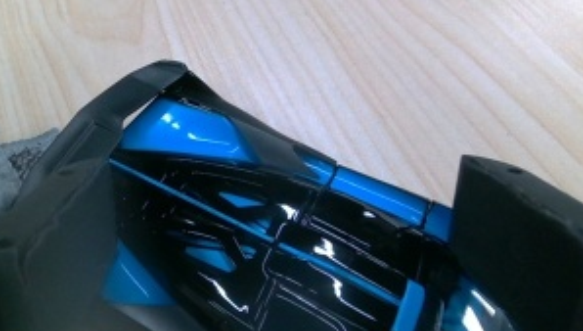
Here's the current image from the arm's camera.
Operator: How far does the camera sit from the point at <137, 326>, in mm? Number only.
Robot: 88
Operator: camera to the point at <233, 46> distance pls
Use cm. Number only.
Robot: 16.3
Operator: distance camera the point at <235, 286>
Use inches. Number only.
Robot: 3.5
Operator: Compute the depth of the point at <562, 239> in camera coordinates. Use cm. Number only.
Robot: 6.9
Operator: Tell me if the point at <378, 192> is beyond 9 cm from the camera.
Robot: yes
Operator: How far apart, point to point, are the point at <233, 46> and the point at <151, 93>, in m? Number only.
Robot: 0.061
